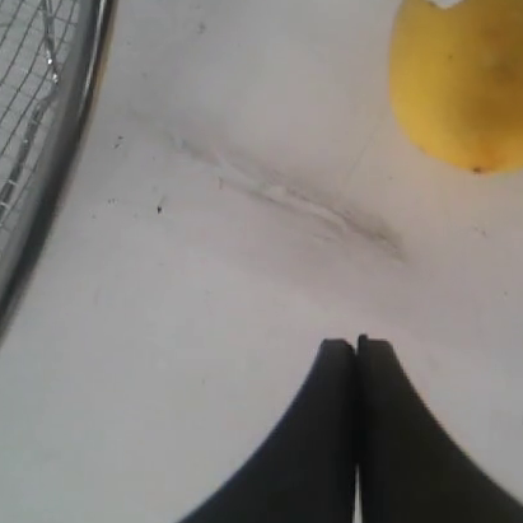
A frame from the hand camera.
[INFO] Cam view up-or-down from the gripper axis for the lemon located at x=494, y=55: up
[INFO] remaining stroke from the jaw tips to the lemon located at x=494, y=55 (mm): 48
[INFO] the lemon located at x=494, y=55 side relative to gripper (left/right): right
